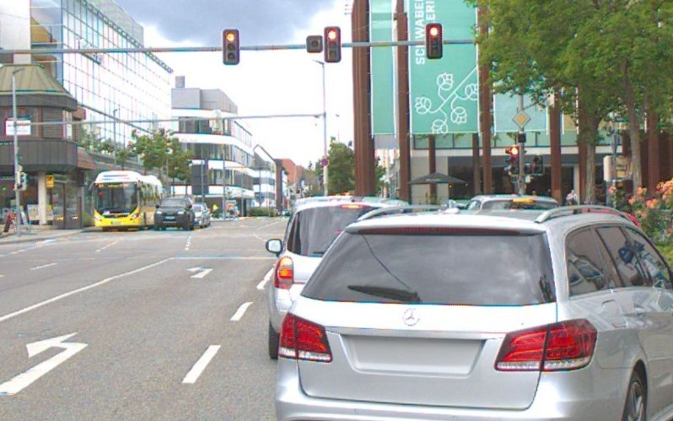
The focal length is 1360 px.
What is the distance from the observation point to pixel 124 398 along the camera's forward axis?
35.5 feet

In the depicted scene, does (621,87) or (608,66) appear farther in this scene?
(621,87)

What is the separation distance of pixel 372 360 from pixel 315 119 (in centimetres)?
6527

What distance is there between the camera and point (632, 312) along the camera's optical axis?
7.30 metres

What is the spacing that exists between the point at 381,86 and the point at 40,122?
68.3ft

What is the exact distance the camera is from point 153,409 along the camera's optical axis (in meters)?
10.1

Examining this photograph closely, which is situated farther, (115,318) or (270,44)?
(270,44)

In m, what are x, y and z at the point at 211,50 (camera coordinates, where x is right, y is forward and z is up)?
(-3.78, 41.23, 4.61)

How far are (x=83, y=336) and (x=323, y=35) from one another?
26.3m

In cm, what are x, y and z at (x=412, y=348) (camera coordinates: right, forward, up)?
(38, 665, -64)

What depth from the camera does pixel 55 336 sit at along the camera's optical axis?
50.8 ft

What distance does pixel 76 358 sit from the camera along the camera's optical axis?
1344 cm

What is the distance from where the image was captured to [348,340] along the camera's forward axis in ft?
22.5

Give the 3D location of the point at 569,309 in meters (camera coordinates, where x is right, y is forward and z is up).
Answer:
(1.12, 6.54, -0.45)

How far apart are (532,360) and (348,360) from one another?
3.06 ft

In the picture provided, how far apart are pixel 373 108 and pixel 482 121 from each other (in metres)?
6.74

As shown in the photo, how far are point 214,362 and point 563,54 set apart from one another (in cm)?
1805

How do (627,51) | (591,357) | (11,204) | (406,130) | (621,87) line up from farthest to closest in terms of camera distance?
(11,204)
(406,130)
(621,87)
(627,51)
(591,357)

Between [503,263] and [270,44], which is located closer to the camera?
[503,263]

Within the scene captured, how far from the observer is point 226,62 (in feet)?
135

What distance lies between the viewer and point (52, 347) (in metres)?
14.3

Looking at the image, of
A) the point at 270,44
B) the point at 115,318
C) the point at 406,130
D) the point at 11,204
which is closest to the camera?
the point at 115,318

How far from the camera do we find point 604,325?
671cm
